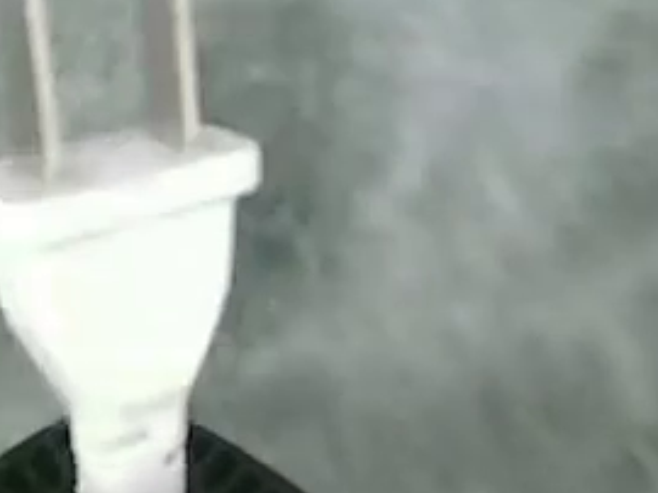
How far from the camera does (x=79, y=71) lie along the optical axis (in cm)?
12.0

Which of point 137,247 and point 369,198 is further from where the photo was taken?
point 369,198

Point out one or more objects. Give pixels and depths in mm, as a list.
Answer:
- two-prong plug (110, 257): 96 mm

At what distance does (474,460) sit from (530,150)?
0.042 meters

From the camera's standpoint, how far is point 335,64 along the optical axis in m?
0.127

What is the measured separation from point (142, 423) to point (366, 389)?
0.131 ft

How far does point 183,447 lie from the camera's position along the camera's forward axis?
0.115 metres

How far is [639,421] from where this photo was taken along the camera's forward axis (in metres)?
0.152

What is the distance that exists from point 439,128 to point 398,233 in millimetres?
13

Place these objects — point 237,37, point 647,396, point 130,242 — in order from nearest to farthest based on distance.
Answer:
point 130,242 → point 237,37 → point 647,396

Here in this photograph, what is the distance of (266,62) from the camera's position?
0.409ft

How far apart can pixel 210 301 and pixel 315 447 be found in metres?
0.045

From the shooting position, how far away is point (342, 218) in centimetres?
13.3

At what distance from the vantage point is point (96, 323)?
98 mm

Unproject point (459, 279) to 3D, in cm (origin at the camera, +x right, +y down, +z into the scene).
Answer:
(1.6, 0.4, 13.9)

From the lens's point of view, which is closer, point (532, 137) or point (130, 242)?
point (130, 242)

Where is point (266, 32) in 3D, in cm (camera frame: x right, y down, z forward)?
(-0.7, -2.4, 12.3)

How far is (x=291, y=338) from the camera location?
5.37 inches
